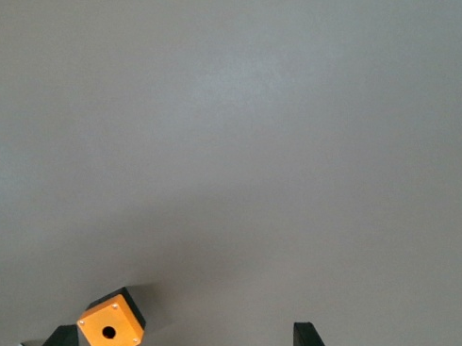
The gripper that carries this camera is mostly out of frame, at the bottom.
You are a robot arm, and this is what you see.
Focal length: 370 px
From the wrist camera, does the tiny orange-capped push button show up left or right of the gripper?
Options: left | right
left

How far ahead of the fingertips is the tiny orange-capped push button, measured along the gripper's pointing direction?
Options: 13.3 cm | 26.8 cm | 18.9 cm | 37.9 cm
37.9 cm

